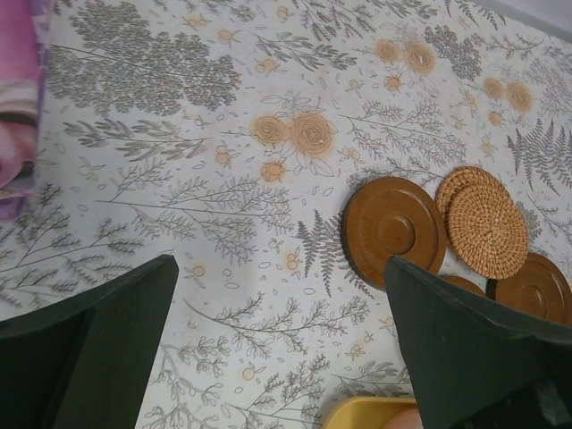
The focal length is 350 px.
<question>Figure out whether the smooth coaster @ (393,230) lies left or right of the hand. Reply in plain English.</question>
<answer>That's right.</answer>
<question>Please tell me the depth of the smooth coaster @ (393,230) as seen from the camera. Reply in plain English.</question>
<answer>About 32.6 centimeters.</answer>
